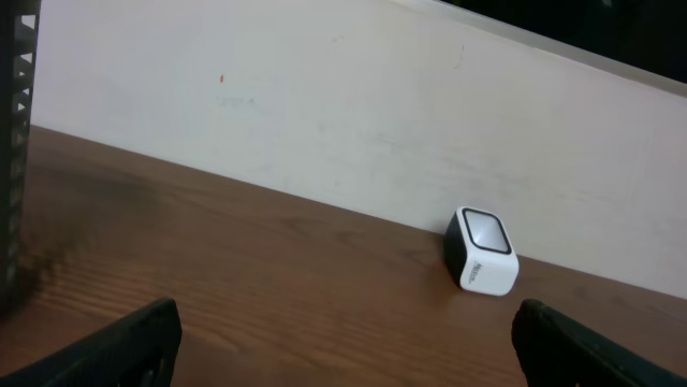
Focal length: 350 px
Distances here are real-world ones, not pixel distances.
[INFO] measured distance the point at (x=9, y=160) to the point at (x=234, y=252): 25.3 cm
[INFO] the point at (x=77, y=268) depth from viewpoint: 34.9 cm
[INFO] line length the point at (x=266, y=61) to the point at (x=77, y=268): 36.7 cm
